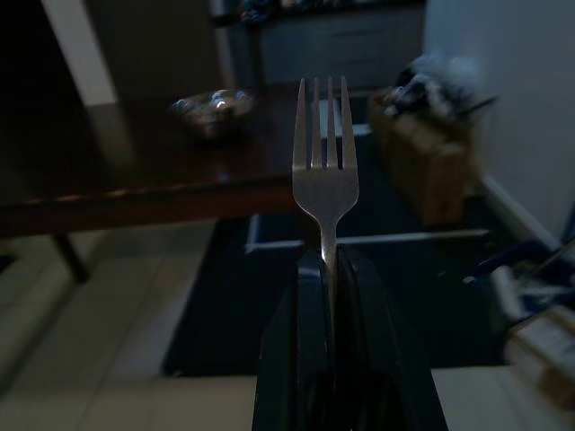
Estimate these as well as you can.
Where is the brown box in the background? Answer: On the floor, next to the wall
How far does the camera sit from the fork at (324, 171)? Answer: About 12.6 cm.
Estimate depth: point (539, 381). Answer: Looks like 83.2 cm.
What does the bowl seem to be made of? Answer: The bowl seems to be made of shiny metal.
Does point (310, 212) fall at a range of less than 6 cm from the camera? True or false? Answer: false
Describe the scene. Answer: A fork is held upright by dark gripper fingers in a dimly lit room. Behind it, out of focus, are a dark table with a shiny bowl on it, a dark mat on a pale tiled floor, and a brown box with things piled on top. More clutter sits at the right edge.
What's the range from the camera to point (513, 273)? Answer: 110.3 cm, roughly.
